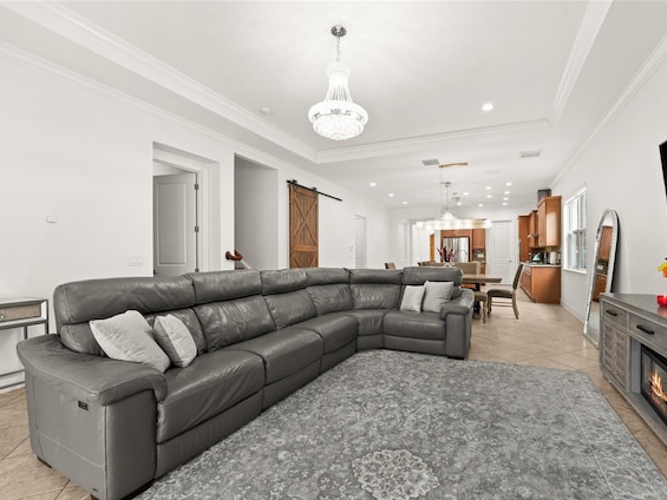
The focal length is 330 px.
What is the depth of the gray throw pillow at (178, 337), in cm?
213.3
